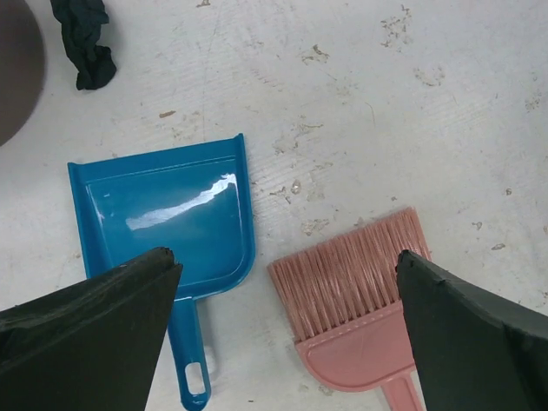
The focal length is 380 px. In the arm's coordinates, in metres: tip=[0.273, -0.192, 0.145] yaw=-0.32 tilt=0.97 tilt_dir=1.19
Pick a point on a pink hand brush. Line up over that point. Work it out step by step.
Pink hand brush: pixel (333, 280)
Going straight down, the gripper lands at: (277, 249)
Offset right in the picture ≈ 0.042 m
Offset up in the picture ≈ -0.023 m
Picture right, in the arm's axes = (cos(yaw), sin(yaw)) = (cos(-0.32), sin(-0.32)) = (0.949, -0.315)
Picture up, in the arm's axes = (-sin(yaw), cos(yaw)) = (0.315, 0.949)
Move = offset right * picture right + offset up * picture up = 0.042 * (0.949, -0.315) + (-0.023) * (0.315, 0.949) = (0.033, -0.035) m
Goal = tip + move = (0.273, -0.192) + (0.033, -0.035) = (0.306, -0.227) m
Length of the move = sqrt(0.033^2 + (-0.035)^2) = 0.048 m
Lined up before the move (within 0.02 m)? 0.048 >= 0.02, so no
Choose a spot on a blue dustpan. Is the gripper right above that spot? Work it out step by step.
Blue dustpan: pixel (165, 197)
Going straight down, the gripper lands at: (277, 249)
Offset right in the picture ≈ -0.084 m
Offset up in the picture ≈ 0.038 m
Picture right, in the arm's axes = (cos(yaw), sin(yaw)) = (cos(-0.32), sin(-0.32)) = (0.949, -0.315)
Picture up, in the arm's axes = (-sin(yaw), cos(yaw)) = (0.315, 0.949)
Move = offset right * picture right + offset up * picture up = -0.084 * (0.949, -0.315) + 0.038 * (0.315, 0.949) = (-0.068, 0.063) m
Goal = tip + move = (0.273, -0.192) + (-0.068, 0.063) = (0.205, -0.129) m
Length of the move = sqrt((-0.068)^2 + 0.063^2) = 0.093 m
Lined up (within 0.02 m)? 0.093 >= 0.02, so no
